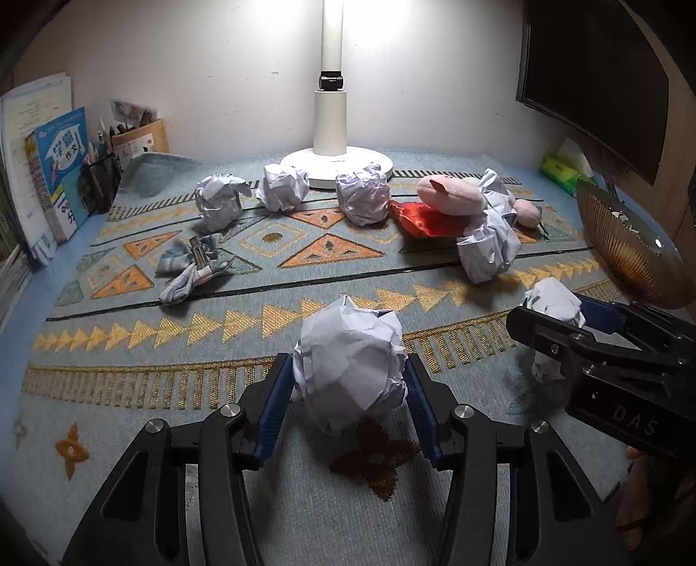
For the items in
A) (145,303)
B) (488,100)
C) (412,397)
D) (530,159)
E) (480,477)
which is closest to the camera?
(480,477)

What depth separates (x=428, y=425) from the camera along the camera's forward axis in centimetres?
7.3

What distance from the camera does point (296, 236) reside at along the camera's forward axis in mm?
229

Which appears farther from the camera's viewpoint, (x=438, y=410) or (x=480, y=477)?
(x=438, y=410)

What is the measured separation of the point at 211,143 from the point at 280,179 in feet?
0.790

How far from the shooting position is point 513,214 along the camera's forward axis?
0.717 ft

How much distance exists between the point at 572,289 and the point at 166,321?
35.0cm

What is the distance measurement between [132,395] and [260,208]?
0.218 meters

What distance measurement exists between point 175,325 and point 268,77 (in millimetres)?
378

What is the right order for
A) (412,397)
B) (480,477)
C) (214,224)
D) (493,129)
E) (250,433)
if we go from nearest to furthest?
(480,477), (250,433), (412,397), (214,224), (493,129)

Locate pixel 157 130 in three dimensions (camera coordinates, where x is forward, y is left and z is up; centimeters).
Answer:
(26.6, 27.5, 23.4)

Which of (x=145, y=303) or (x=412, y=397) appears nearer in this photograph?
(x=412, y=397)

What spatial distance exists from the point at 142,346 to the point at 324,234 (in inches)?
6.82

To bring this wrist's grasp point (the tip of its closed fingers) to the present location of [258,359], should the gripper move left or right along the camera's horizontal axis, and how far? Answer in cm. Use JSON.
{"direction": "left", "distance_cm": 4.9}

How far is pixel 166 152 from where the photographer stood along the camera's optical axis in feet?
1.000

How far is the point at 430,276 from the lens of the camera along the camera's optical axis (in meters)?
0.196

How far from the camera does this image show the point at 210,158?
1.197 ft

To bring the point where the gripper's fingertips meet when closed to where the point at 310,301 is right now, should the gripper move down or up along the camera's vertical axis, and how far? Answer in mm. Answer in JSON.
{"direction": "up", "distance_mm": 28}

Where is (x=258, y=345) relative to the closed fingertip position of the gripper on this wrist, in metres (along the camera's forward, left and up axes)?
(0.020, 0.051, 0.002)

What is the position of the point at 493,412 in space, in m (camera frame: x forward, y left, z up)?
(0.120, -0.082, -0.067)

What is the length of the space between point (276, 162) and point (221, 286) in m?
0.273

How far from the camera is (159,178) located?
303 millimetres

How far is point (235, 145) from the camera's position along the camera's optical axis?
14.34 inches

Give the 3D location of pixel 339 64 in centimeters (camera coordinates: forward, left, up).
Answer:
(26.4, 0.8, 30.3)

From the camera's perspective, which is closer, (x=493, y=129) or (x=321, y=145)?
(x=321, y=145)

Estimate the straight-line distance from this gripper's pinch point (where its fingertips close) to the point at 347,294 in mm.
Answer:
61

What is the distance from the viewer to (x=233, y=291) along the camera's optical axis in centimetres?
18.1
